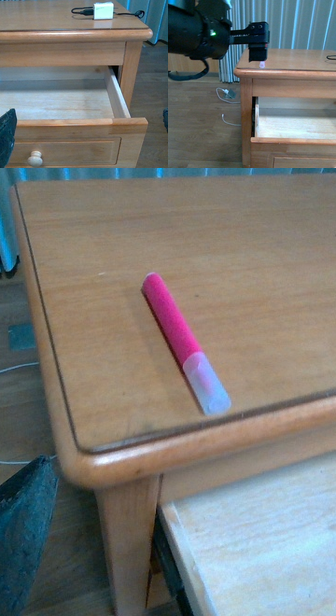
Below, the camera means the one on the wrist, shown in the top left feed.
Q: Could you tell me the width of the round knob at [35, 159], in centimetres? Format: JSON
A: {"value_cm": 2.2}
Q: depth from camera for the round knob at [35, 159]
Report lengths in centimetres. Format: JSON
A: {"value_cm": 29.5}
